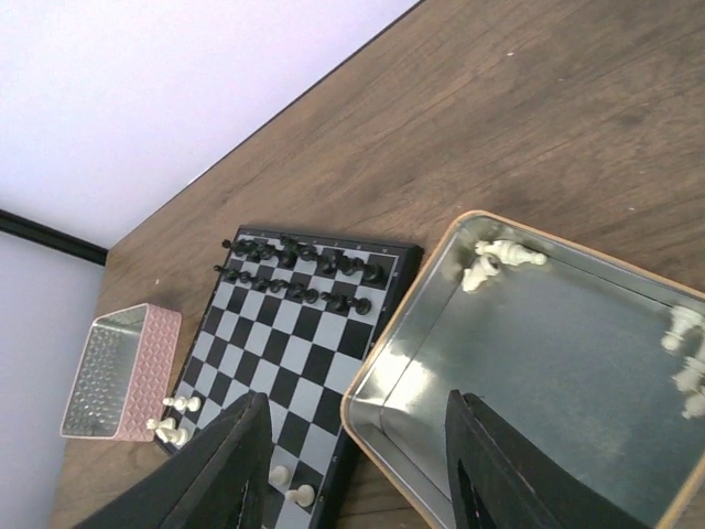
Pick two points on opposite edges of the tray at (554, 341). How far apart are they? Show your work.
Physical size: about 19.4 cm
Edges: (361, 369), (680, 369)
Size in the image = 680 - 361 = 319 px
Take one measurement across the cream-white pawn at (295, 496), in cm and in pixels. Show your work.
Physical size: about 2.4 cm
Edges: (285, 496), (314, 496)
Size in the image = 314 - 285 = 29 px
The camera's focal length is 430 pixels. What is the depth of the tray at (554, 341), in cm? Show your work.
Depth = focal length * physical size / size in the image = 430 * 19.4 / 319 = 26.2 cm
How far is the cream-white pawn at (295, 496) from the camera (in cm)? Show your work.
Depth = focal length * physical size / size in the image = 430 * 2.4 / 29 = 35.6 cm
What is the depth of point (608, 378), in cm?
26.1
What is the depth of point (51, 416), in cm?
74.2
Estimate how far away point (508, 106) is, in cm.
38.4
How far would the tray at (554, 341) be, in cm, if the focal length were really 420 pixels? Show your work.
Depth = focal length * physical size / size in the image = 420 * 19.4 / 319 = 25.5 cm
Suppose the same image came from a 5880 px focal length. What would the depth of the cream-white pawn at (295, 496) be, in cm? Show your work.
Depth = focal length * physical size / size in the image = 5880 * 2.4 / 29 = 486.6 cm
